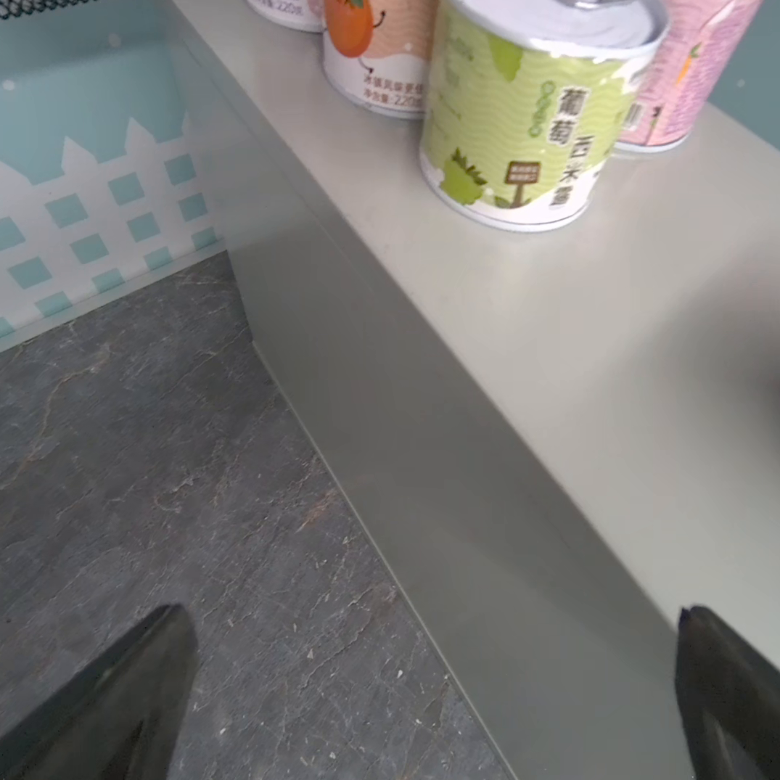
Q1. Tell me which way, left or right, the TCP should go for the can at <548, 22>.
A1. right

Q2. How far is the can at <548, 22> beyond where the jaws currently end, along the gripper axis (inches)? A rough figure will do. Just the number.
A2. 4

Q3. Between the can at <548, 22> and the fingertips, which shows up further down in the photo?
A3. the fingertips

